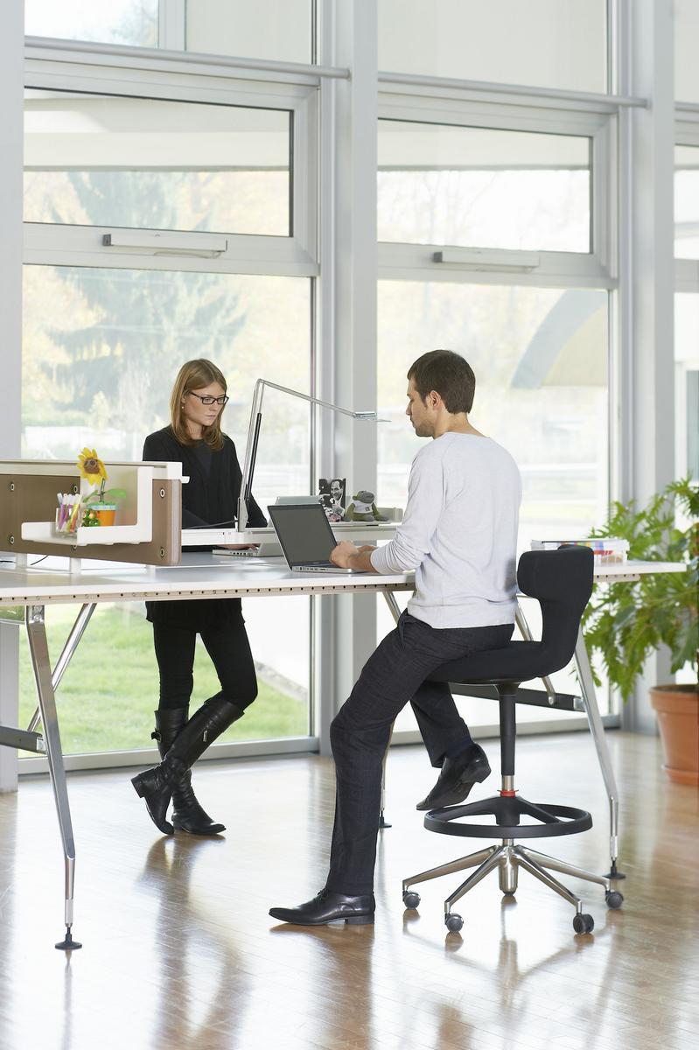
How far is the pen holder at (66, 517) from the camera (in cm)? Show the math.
Endpoints: (70, 493), (65, 535)
Actual size ≈ 11.0 cm
Size in pixels = √((70 − 65)² + (535 − 493)²) = 42 px
Focal length ≈ 2450 px
Distance from the camera = focal length × actual size ÷ size in pixels = 2450 × 11.0 ÷ 42 = 641.7 cm
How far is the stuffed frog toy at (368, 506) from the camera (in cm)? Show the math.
Endpoints: (344, 518), (388, 518)
Actual size ≈ 13.0 cm
Size in pixels = 388 − 344 = 44 px
Distance from the camera = focal length × actual size ÷ size in pixels = 2450 × 13.0 ÷ 44 = 723.9 cm
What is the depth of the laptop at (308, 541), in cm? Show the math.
Endpoints: (295, 504), (319, 572)
Actual size ≈ 19.2 cm
Size in pixels = √((319 − 295)² + (572 − 504)²) = 72 px
Distance from the camera = focal length × actual size ÷ size in pixels = 2450 × 19.2 ÷ 72 = 653.3 cm
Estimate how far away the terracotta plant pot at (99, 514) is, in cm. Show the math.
Endpoints: (83, 514), (116, 514)
Actual size ≈ 8.5 cm
Size in pixels = 116 − 83 = 33 px
Distance from the camera = focal length × actual size ÷ size in pixels = 2450 × 8.5 ÷ 33 = 631.1 cm
